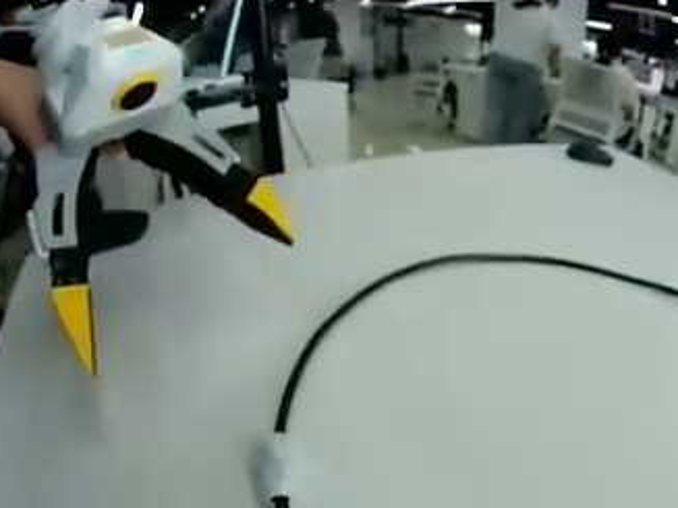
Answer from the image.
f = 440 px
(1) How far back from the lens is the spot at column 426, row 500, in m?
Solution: Maybe 0.172 m.
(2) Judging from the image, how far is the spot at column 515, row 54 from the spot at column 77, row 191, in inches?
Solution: I get 139.6 in.
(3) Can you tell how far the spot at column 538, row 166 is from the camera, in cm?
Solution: 68.4 cm.
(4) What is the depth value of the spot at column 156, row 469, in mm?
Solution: Looks like 192 mm.
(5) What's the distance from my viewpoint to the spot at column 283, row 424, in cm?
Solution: It's 21.5 cm away.
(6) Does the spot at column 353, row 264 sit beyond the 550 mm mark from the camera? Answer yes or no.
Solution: no
